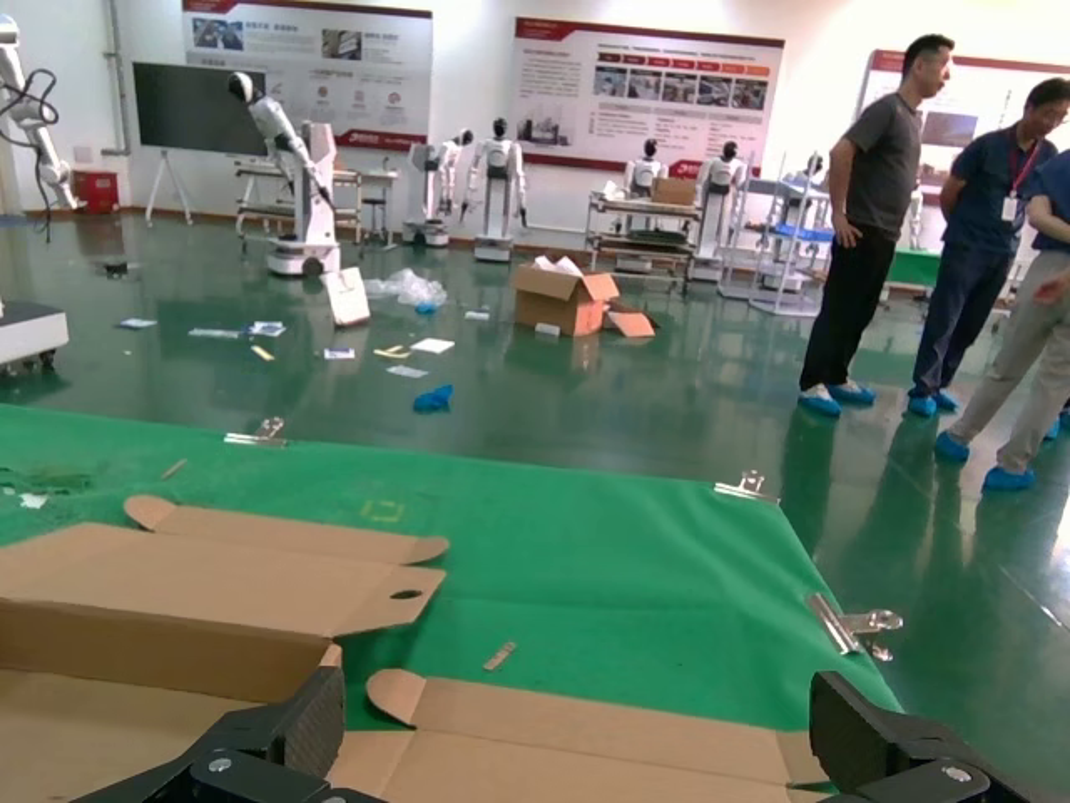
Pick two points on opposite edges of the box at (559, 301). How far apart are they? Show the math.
Physical size ≈ 60.5 cm
Endpoints: (515, 297), (603, 306)
Size in pixels = sqrt((603 - 515)^2 + (306 - 297)^2) = 88 px
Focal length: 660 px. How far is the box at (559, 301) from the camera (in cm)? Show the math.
Distance = focal length * physical size / size in pixels = 660 * 60.5 / 88 = 453.8 cm
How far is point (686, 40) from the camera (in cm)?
567.1
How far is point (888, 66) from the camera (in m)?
5.489
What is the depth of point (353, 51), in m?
6.052
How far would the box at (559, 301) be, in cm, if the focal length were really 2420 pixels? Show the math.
Distance = focal length * physical size / size in pixels = 2420 * 60.5 / 88 = 1663.8 cm
